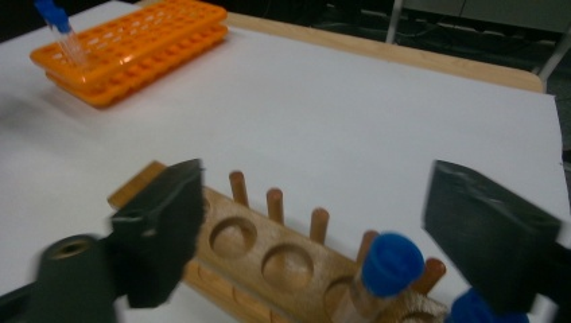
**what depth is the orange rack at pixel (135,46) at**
14.7 in.

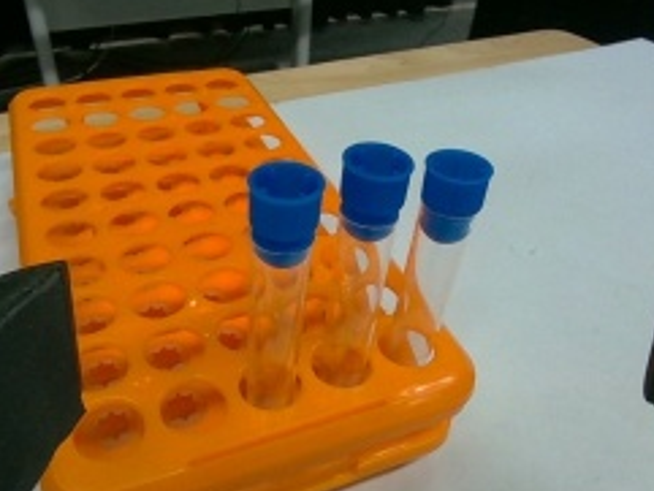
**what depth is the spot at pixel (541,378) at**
9.5 in.

